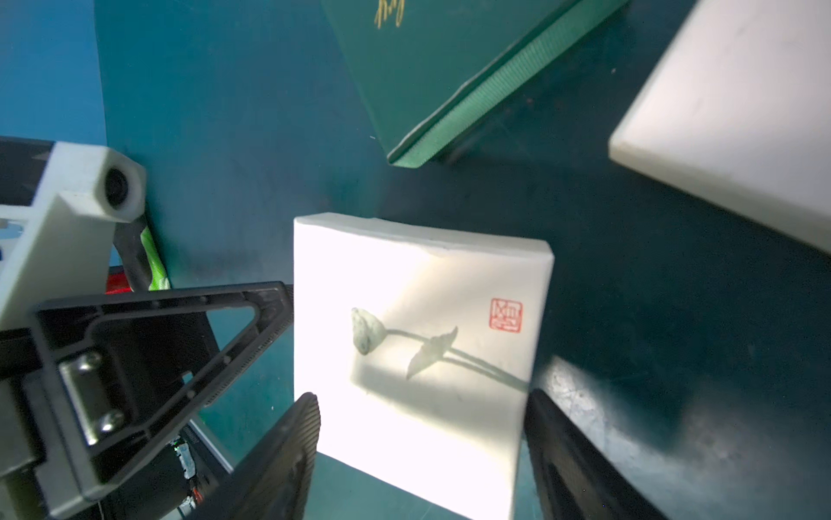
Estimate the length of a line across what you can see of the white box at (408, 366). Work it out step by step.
Real span ≈ 8.2 cm
Endpoints: (294, 352), (527, 382)
Apparent span = √((527 − 294)² + (382 − 352)²) = 235 px
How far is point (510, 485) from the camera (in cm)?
8.8
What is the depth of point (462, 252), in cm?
8.3
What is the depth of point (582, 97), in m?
0.099
